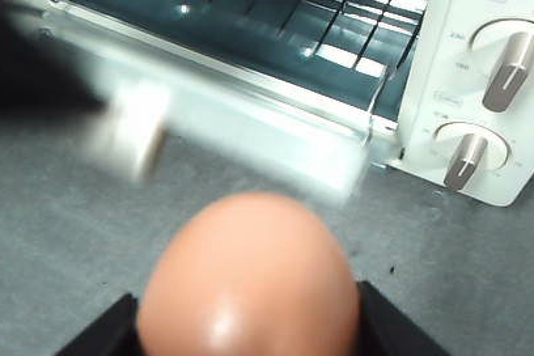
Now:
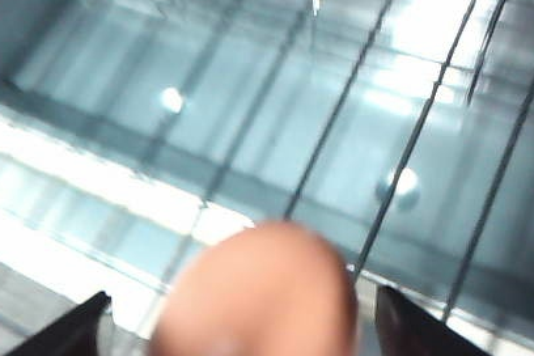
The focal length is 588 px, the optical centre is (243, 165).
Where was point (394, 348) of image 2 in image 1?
on the gripper
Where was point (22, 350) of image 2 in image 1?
on the gripper
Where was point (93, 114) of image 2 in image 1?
[135, 19]
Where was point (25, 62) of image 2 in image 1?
out of view
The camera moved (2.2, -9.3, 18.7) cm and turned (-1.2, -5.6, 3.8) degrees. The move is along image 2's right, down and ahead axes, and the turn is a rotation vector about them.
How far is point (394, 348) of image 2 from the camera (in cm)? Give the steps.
Match in image 1: it moves with the camera, so can't triangulate
Estimated depth: about 10.7 cm
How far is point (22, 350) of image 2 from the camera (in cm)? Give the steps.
Match in image 1: it moves with the camera, so can't triangulate
Estimated depth: about 9.4 cm
